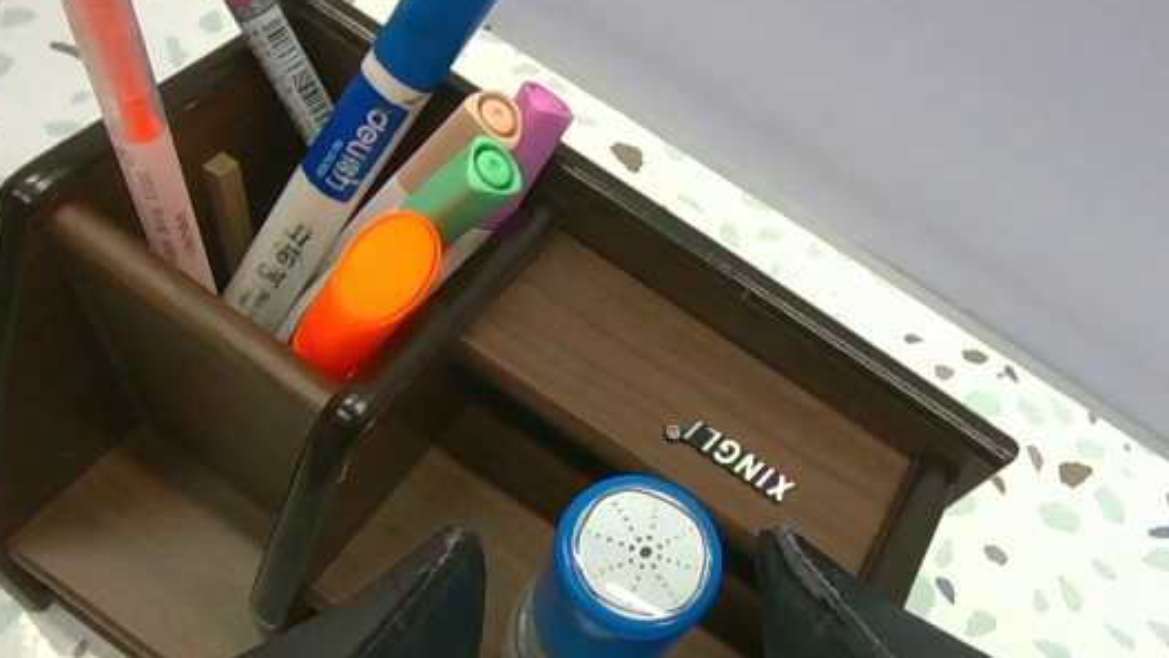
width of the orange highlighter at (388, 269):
1.5 centimeters.
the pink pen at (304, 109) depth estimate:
19.6 centimeters.
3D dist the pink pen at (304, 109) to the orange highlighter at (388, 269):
6.6 centimeters.
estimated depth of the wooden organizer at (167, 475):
22.9 centimeters.
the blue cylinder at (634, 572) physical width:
2.6 centimeters.
